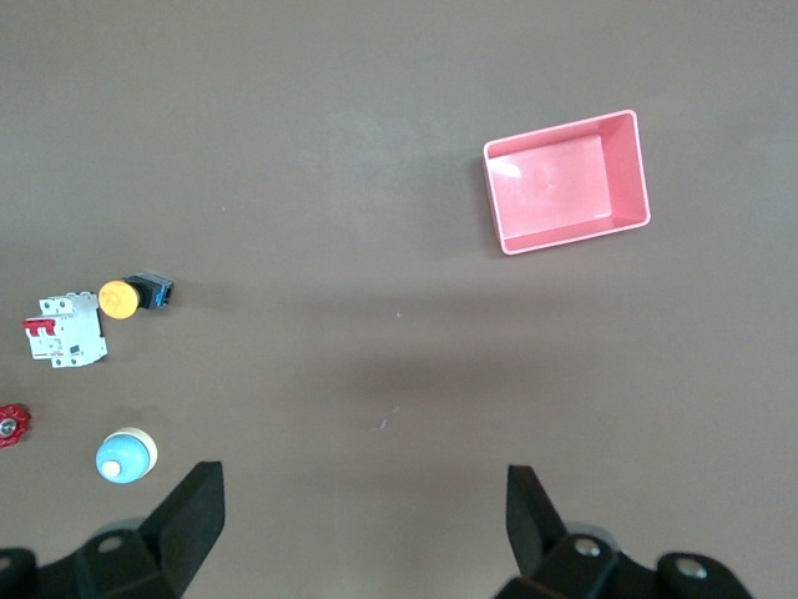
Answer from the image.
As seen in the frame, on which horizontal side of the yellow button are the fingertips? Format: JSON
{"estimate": "right"}
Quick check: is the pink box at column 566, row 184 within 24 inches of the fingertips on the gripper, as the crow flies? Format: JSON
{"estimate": true}
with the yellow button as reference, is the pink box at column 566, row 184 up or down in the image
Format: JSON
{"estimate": "up"}
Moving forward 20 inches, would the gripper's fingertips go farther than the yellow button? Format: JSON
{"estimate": true}
